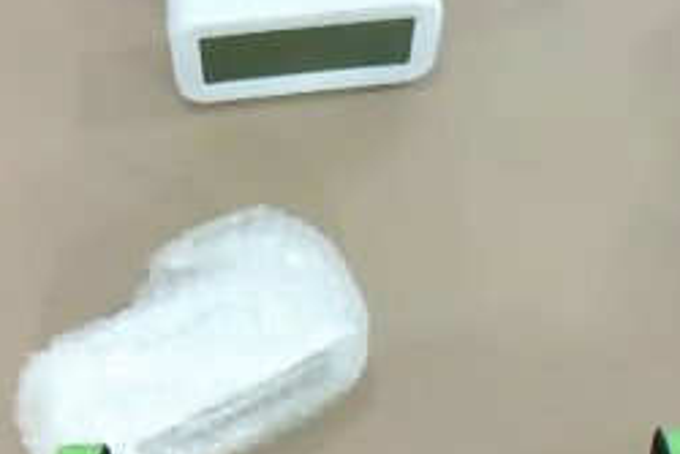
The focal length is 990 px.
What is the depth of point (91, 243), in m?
0.482
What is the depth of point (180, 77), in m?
0.496
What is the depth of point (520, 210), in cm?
50.7
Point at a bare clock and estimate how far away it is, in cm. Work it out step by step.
Pixel: (306, 20)
Edge pixels: (166, 29), (443, 5)
Size in pixels = √((443 - 166)² + (29 - 5)²) = 278 px
True size ≈ 13.5 cm
Depth = focal length · true size / size in pixels = 990 · 13.5 / 278 = 48.1 cm
